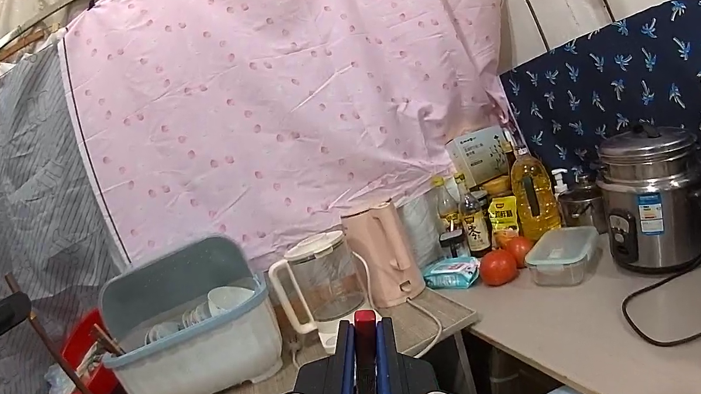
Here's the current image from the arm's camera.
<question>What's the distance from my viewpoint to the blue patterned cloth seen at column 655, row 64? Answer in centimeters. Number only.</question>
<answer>56.0</answer>
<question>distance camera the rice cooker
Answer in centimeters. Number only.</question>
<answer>49.0</answer>
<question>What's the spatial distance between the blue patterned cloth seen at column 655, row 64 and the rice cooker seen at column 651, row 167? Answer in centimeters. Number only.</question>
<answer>32.7</answer>
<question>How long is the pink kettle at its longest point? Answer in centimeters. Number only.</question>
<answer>23.6</answer>
